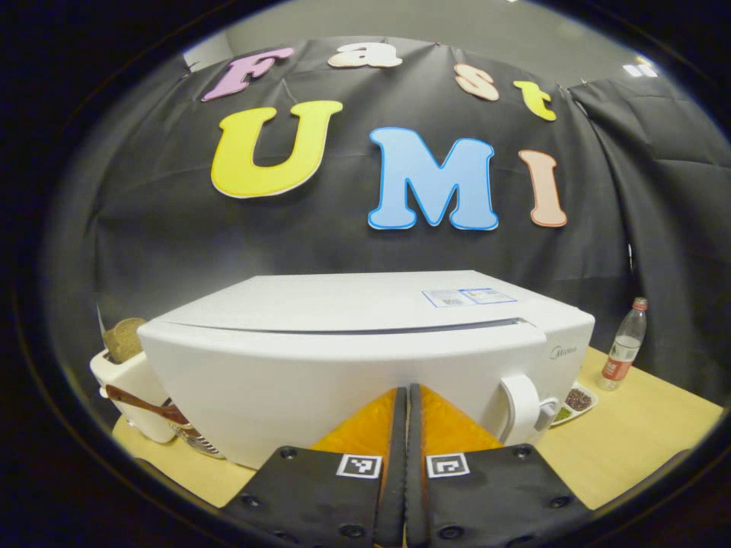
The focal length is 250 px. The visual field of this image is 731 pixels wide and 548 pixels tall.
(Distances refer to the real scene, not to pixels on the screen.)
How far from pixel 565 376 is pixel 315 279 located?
0.349 metres

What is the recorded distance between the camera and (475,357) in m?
0.129

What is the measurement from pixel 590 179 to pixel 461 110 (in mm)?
610

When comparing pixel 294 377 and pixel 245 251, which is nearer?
pixel 294 377

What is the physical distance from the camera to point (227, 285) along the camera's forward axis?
0.517m

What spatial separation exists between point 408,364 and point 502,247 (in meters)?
0.606

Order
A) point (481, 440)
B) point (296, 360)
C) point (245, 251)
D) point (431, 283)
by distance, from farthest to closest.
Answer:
1. point (245, 251)
2. point (431, 283)
3. point (296, 360)
4. point (481, 440)

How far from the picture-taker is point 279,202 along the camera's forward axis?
0.522 m

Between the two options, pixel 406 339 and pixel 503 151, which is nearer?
pixel 406 339

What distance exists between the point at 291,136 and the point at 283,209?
22.6 centimetres

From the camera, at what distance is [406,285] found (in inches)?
11.44

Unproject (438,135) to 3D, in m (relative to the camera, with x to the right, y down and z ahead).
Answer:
(0.183, -0.444, 0.558)

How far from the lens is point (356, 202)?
0.549 meters

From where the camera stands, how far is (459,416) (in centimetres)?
9.4

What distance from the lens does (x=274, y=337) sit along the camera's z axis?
0.486ft

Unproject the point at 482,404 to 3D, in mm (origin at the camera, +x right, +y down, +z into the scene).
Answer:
(78, 105, 133)

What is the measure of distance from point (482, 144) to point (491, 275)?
1.472 feet

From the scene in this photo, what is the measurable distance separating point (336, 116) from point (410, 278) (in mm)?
538

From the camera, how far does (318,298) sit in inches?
9.79

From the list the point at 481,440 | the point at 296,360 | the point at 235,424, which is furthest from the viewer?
the point at 235,424

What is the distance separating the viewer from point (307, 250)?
548 mm

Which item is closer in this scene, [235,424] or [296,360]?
[296,360]

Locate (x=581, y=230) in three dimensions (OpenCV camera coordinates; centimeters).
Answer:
(74.3, -18.8, 59.0)
